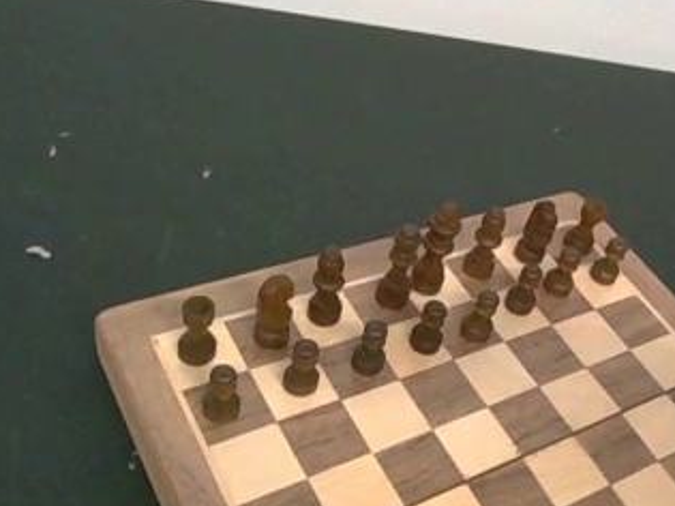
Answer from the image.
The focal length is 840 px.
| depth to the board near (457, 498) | 14 inches |
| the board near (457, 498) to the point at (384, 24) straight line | 17 inches |
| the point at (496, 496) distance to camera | 14 inches |
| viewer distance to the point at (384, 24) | 27 inches |
